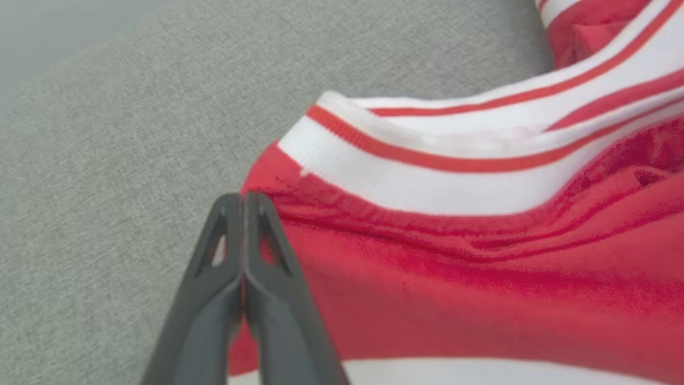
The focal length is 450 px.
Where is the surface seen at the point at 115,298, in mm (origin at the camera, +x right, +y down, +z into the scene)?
(-90, 43, 169)

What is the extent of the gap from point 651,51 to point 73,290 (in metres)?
0.231

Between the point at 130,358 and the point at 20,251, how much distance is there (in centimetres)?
7.8

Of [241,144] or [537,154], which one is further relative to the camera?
[241,144]

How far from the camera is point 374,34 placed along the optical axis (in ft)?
0.734

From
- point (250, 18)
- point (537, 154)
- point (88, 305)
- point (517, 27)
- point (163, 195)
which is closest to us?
point (537, 154)

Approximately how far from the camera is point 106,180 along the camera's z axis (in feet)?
0.641

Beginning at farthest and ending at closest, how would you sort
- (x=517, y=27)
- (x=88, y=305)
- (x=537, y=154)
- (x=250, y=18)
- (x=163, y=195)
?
(x=250, y=18) → (x=517, y=27) → (x=163, y=195) → (x=88, y=305) → (x=537, y=154)

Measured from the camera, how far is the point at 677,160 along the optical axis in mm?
165

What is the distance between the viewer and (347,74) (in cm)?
21.2

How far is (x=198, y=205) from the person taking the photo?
0.607 ft

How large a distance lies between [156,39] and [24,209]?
121 mm

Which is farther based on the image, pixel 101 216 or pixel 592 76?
pixel 101 216

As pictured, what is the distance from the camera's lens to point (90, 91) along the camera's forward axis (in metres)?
0.230

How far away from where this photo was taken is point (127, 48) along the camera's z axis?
24.6 centimetres

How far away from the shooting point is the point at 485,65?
0.684ft

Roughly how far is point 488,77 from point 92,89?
0.202m

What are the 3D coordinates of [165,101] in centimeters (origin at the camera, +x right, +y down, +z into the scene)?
(-8.9, -4.6, 21.7)

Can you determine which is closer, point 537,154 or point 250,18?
point 537,154

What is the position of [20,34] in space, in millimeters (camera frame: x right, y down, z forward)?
(-360, -180, 444)

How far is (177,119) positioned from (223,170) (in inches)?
1.67

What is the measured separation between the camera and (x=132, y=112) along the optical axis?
0.216m

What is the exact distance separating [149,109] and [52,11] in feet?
1.186
